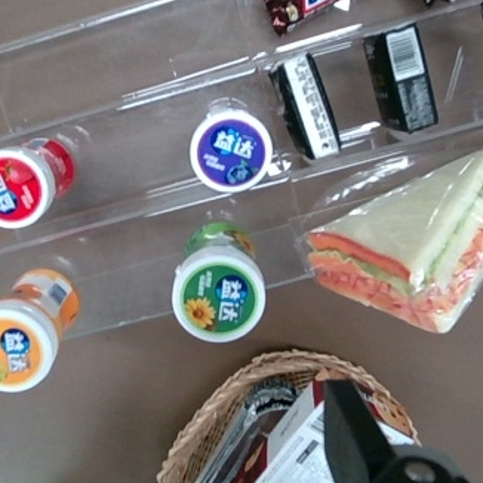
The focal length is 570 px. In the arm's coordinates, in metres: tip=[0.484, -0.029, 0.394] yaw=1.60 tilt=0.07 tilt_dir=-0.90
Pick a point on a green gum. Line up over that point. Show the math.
Green gum: at (220, 285)
Going straight down, the gripper lands at: (213, 173)
Error right in the image ~ 0.011 m
Error up in the image ~ -0.033 m
Image right, in the arm's axes = (cos(yaw), sin(yaw)) = (cos(1.60), sin(1.60)) = (-0.029, 1.000)
Image up, in the arm's axes = (-sin(yaw), cos(yaw)) = (-1.000, -0.029)
Move = error right * image right + error up * image up = 0.011 * (-0.029, 1.000) + (-0.033) * (-1.000, -0.029) = (0.033, 0.012) m
Goal = tip + move = (0.484, -0.029) + (0.033, 0.012) = (0.517, -0.017) m
Distance to move = sqrt(0.033**2 + 0.012**2) = 0.035 m
Lined up already (within 0.02 m)? 0.035 >= 0.02, so no
